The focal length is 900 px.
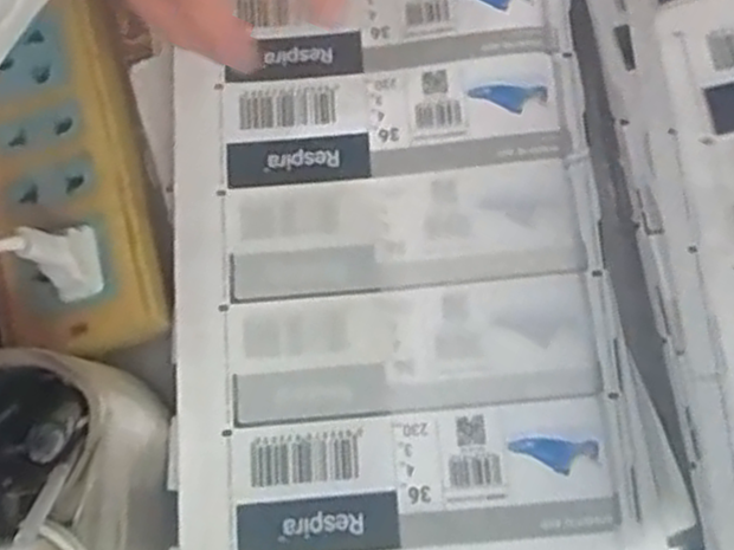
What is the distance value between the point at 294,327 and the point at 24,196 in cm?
11.0

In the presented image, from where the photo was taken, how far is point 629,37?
1.062ft

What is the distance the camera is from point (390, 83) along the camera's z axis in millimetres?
344

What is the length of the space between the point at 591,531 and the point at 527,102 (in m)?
0.153

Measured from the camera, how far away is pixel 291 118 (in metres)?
0.345

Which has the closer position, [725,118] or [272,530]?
[725,118]

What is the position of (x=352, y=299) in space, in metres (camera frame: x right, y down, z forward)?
(-0.005, 0.008, 0.329)

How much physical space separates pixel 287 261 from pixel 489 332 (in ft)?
0.255

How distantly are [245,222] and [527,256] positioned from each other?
0.104 meters

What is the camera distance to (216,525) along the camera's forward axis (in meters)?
0.316

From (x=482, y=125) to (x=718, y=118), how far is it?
0.315ft

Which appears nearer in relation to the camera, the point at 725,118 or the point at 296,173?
the point at 725,118

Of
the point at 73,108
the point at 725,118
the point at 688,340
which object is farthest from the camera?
the point at 73,108

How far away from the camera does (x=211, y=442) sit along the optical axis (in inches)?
12.67

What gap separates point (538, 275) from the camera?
324mm

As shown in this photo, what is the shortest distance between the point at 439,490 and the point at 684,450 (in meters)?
0.087

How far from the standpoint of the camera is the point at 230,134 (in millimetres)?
345

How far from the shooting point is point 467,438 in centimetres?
31.5

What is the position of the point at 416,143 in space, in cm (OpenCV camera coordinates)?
(1.9, -5.0, 33.8)

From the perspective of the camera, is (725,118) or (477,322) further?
(477,322)

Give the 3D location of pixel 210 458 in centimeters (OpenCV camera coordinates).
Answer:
(-5.3, 6.2, 32.1)

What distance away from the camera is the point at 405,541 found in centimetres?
31.2

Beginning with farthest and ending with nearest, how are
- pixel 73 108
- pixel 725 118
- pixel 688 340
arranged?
pixel 73 108
pixel 688 340
pixel 725 118
